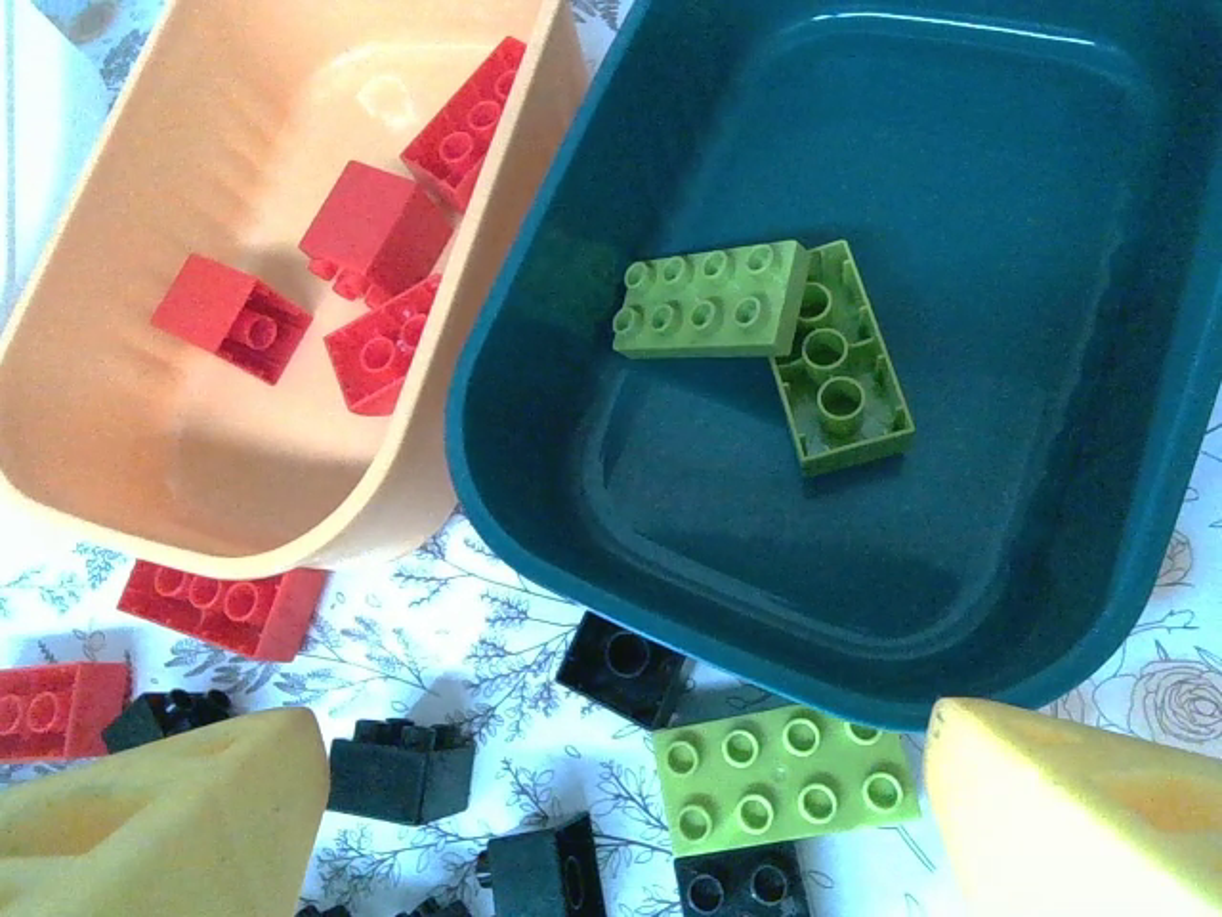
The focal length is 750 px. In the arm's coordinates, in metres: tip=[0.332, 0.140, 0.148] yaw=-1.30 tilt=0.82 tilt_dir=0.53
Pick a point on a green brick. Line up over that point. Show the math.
Green brick: pixel (791, 772)
Spot straight below the gripper: (736, 732)
Offset right in the image ≈ 0.013 m
Offset up in the image ≈ -0.010 m
Image right, in the arm's axes = (cos(yaw), sin(yaw)) = (cos(-1.30), sin(-1.30)) = (0.267, -0.964)
Image up, in the arm's axes = (-sin(yaw), cos(yaw)) = (0.964, 0.267)
Move = offset right × image right + offset up × image up = 0.013 × (0.267, -0.964) + (-0.010) × (0.964, 0.267) = (-0.006, -0.015) m
New position = tip + move = (0.332, 0.140) + (-0.006, -0.015) = (0.326, 0.125) m
Length of the move = √((-0.006)² + (-0.015)²) = 0.016 m
Lined up before the move (within 0.02 m)? 0.016 < 0.02, so yes
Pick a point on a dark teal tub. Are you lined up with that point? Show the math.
Dark teal tub: pixel (1012, 157)
Spot straight below the gripper: (736, 732)
Offset right in the image ≈ 0.100 m
Offset up in the image ≈ 0.174 m
Image right, in the arm's axes = (cos(yaw), sin(yaw)) = (cos(-1.30), sin(-1.30)) = (0.267, -0.964)
Image up, in the arm's axes = (-sin(yaw), cos(yaw)) = (0.964, 0.267)
Move = offset right × image right + offset up × image up = 0.100 × (0.267, -0.964) + 0.174 × (0.964, 0.267) = (0.194, -0.050) m
New position = tip + move = (0.332, 0.140) + (0.194, -0.050) = (0.526, 0.090) m
Length of the move = √(0.194² + (-0.050)²) = 0.200 m
Lined up (within 0.02 m)? 0.200 ≥ 0.02, so no
